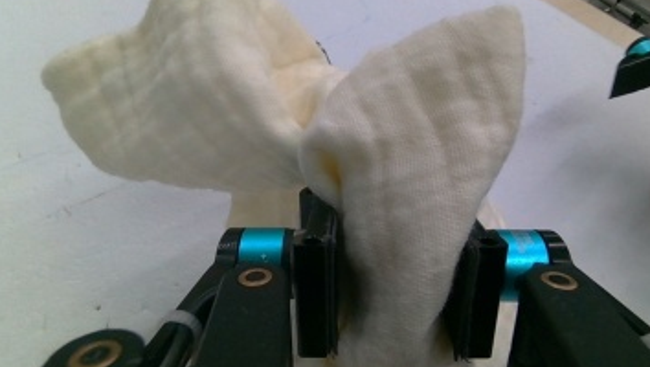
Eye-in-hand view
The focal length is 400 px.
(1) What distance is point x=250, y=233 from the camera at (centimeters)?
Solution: 8.7 cm
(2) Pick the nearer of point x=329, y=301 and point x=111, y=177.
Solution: point x=329, y=301
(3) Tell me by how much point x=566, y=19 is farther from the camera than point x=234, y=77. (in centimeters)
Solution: 30.3 cm
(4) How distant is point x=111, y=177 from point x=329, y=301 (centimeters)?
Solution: 15.0 cm
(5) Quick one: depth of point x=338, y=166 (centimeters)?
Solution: 8.7 cm
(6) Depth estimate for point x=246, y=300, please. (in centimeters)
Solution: 6.6 cm
